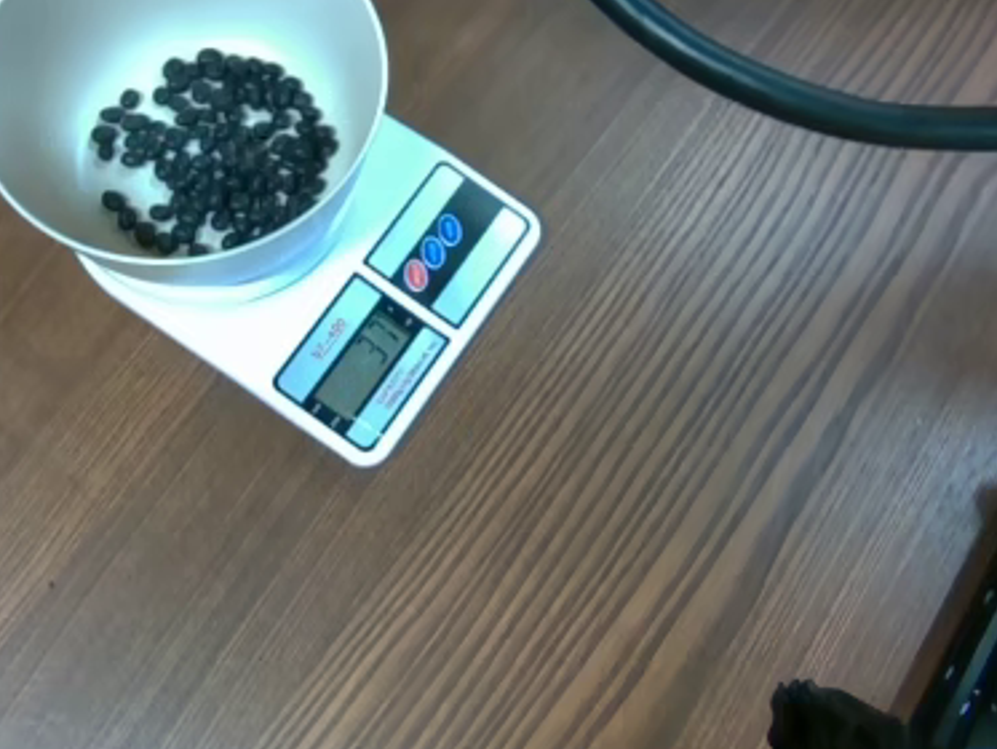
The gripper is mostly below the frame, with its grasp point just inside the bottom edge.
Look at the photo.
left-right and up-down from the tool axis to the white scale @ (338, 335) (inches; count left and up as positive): [1, -3]
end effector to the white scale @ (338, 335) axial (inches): 12
